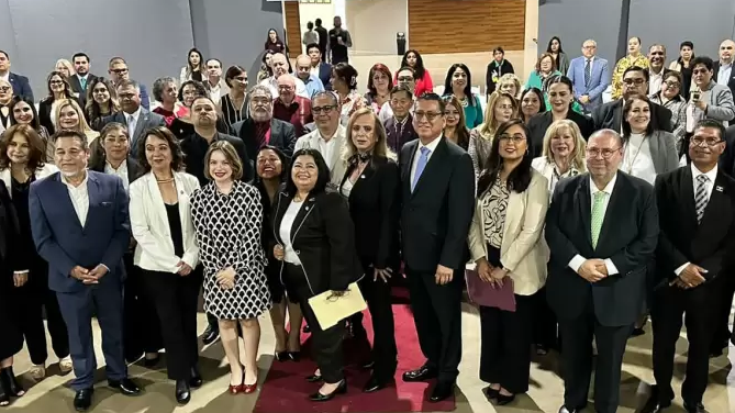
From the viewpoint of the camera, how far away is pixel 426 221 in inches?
130

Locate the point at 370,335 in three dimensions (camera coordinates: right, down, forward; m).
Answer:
(0.02, 0.87, 4.39)

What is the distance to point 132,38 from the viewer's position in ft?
34.8

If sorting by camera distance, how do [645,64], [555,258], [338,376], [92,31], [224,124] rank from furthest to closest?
[92,31], [645,64], [224,124], [338,376], [555,258]

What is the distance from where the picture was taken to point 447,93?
5.58m

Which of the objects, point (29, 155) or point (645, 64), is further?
point (645, 64)

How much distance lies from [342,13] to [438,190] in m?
14.0

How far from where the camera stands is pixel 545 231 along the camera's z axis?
3.12 meters

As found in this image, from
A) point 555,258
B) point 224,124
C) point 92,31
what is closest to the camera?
point 555,258

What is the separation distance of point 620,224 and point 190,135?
2.79 m

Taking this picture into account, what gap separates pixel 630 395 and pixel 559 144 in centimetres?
147

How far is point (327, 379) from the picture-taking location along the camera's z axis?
366 cm

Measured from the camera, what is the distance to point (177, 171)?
3.59 meters

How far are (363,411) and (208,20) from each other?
8695 mm

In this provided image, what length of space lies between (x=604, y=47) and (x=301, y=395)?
29.9 feet

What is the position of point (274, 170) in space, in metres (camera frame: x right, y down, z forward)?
(-0.51, -0.19, 3.60)

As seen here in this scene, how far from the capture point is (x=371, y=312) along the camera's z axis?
3.67 meters

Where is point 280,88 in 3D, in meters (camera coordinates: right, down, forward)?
(-0.68, -0.93, 5.21)

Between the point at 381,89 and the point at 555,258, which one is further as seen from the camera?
the point at 381,89

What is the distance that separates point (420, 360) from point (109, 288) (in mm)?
1856

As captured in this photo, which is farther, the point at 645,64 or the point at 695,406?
the point at 645,64

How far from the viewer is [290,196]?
3.42 meters

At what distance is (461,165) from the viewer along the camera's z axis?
321 cm
